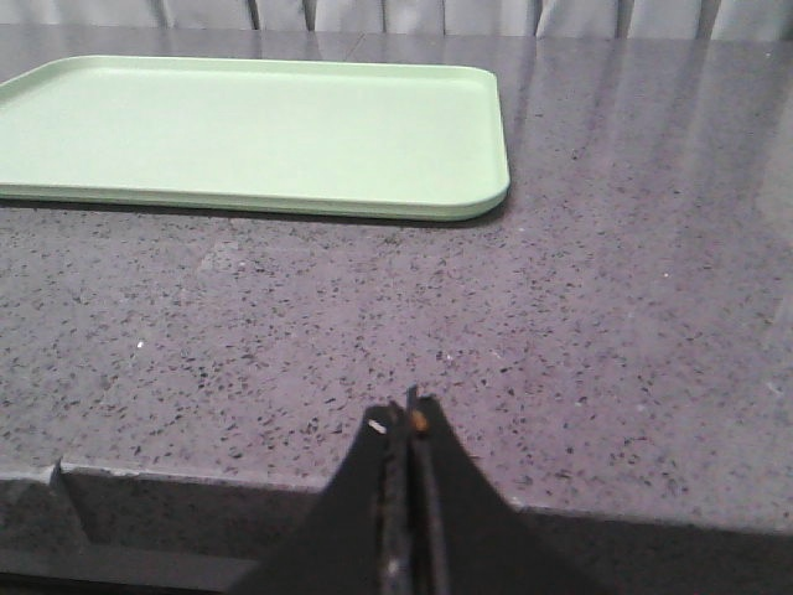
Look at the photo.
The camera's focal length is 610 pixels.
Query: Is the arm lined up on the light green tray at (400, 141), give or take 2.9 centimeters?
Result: yes
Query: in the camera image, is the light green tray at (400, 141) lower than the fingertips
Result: no
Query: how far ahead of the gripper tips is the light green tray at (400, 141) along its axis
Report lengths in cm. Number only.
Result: 30.8
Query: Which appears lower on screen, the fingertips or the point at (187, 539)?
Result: the point at (187, 539)
